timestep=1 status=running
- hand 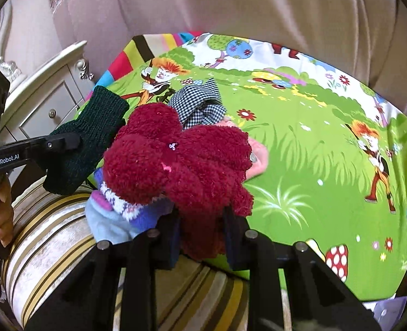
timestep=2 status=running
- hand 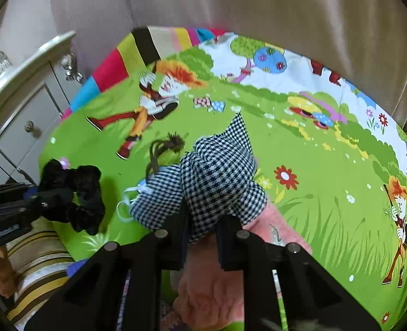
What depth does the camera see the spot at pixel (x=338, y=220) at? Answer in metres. ~0.171m.
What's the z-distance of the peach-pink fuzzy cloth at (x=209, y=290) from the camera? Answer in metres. ~0.113m.
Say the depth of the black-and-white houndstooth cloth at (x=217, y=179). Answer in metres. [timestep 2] ~0.109m.
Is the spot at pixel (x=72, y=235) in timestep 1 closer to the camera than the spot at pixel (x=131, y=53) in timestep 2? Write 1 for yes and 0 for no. 1
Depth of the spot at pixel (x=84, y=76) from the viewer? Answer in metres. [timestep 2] ~0.328m.
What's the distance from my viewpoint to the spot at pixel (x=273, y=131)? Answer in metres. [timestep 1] ~0.286m.
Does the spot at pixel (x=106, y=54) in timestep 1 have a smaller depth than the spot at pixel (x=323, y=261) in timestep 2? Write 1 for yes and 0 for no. 0
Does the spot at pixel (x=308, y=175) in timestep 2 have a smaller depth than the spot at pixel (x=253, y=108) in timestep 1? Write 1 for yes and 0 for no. 1
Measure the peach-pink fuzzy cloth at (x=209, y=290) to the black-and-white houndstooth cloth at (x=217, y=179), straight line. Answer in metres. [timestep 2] ~0.098m.
